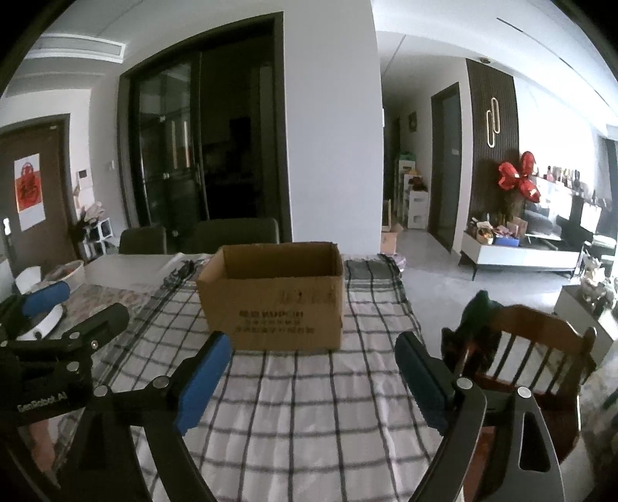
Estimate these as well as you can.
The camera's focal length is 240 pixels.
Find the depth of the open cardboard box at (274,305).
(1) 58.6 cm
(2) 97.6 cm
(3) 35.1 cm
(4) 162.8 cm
3
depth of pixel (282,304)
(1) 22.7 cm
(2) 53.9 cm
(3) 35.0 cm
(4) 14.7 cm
3
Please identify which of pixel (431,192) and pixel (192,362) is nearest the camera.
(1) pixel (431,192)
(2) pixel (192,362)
2
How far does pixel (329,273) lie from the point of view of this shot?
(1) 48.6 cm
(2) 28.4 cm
1
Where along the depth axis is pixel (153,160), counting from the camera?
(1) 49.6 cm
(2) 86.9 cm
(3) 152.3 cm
3
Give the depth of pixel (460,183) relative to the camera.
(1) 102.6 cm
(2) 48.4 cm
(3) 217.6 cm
3
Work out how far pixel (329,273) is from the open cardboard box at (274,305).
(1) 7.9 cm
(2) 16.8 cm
2
